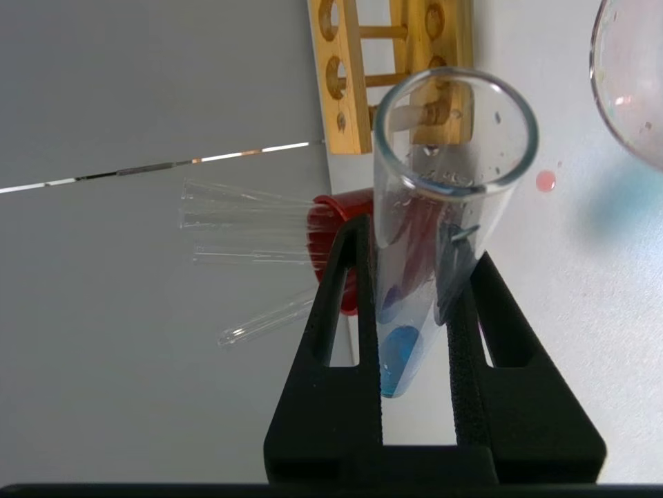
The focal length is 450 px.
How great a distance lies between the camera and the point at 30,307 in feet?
1.28

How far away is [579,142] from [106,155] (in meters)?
0.36

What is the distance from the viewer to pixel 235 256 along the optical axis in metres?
0.46

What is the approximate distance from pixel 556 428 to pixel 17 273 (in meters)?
0.43

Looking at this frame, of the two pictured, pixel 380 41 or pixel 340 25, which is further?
pixel 380 41

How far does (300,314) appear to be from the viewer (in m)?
0.51

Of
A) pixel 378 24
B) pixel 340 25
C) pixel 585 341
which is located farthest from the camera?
pixel 378 24

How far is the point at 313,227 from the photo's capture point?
32.2 centimetres

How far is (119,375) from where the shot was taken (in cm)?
43.5

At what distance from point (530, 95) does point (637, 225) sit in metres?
0.09

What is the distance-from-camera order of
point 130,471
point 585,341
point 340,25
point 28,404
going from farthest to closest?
point 130,471
point 28,404
point 585,341
point 340,25

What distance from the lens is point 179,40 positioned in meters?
0.40

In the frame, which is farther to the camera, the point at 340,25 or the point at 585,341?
the point at 585,341

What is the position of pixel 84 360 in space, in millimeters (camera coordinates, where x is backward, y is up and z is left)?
(-419, -100, 222)

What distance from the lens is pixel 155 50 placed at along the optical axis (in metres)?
0.39

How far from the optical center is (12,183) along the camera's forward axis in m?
0.37

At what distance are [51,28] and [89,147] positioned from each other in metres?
0.09

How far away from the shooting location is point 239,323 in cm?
48.0

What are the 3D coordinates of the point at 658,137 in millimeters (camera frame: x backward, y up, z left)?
(-163, 43, -128)

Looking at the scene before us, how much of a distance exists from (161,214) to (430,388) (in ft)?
0.97

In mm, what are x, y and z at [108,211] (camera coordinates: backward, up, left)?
(-402, 33, 193)

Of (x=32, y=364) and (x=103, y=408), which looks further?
(x=103, y=408)

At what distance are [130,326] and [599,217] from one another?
398 millimetres
